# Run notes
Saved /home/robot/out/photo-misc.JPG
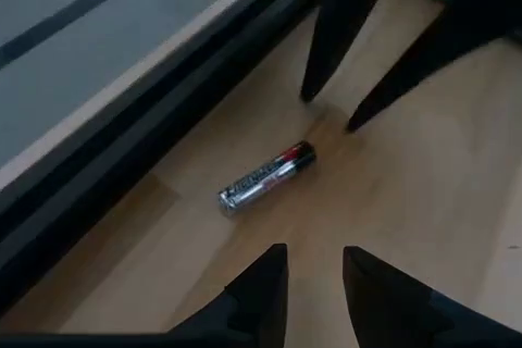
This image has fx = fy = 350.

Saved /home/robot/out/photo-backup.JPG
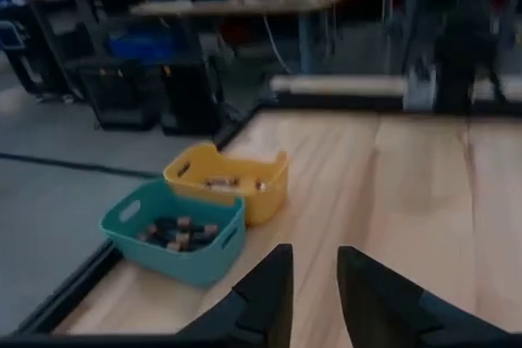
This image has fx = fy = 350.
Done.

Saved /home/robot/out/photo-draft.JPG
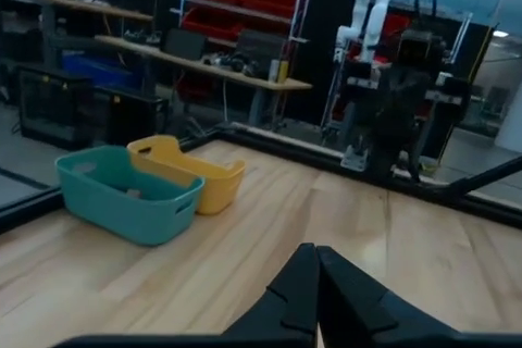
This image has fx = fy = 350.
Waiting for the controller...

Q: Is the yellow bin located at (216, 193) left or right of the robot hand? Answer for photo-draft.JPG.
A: With respect to the fingers, the yellow bin located at (216, 193) is located on the left.
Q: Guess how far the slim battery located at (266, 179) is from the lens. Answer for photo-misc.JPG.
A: The distance from the camera to the slim battery located at (266, 179) comes out to 0.13 meters.
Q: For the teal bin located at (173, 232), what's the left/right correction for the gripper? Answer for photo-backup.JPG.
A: Centering the tool tip on the teal bin located at (173, 232) calls for a sideways translation of 0.14 meters to the left.
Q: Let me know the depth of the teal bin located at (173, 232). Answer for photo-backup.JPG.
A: The distance between the lens and the teal bin located at (173, 232) is 0.43 meters.
